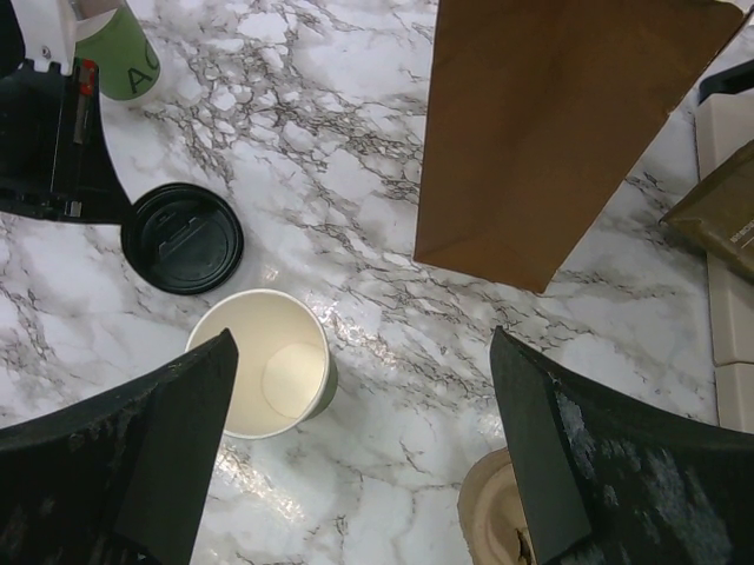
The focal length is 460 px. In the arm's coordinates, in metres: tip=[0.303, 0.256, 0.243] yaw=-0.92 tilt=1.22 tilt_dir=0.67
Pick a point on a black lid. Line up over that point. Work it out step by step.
Black lid: at (182, 234)
Spot straight below the gripper: (394, 408)
Offset right in the picture ≈ -0.177 m
Offset up in the picture ≈ 0.145 m
Picture right, in the arm's axes = (cos(yaw), sin(yaw)) = (cos(-0.92), sin(-0.92)) = (0.606, -0.796)
Picture up, in the arm's axes = (-sin(yaw), cos(yaw)) = (0.796, 0.606)
Move = offset right × picture right + offset up × picture up = -0.177 × (0.606, -0.796) + 0.145 × (0.796, 0.606) = (0.008, 0.229) m
New position = tip + move = (0.303, 0.256) + (0.008, 0.229) = (0.311, 0.485) m
Distance to move = √(0.008² + 0.229²) = 0.229 m
Already lined up (within 0.02 m)? 0.229 ≥ 0.02, so no
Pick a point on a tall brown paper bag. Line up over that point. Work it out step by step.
Tall brown paper bag: at (550, 93)
Spot straight below the gripper: (394, 408)
Offset right in the picture ≈ 0.083 m
Offset up in the picture ≈ 0.117 m
Picture right, in the arm's axes = (cos(yaw), sin(yaw)) = (cos(-0.92), sin(-0.92)) = (0.606, -0.796)
Picture up, in the arm's axes = (-sin(yaw), cos(yaw)) = (0.796, 0.606)
Move = offset right × picture right + offset up × picture up = 0.083 × (0.606, -0.796) + 0.117 × (0.796, 0.606) = (0.143, 0.005) m
New position = tip + move = (0.303, 0.256) + (0.143, 0.005) = (0.446, 0.261) m
Distance to move = √(0.143² + 0.005²) = 0.143 m
Already lined up (within 0.02 m)? 0.143 ≥ 0.02, so no
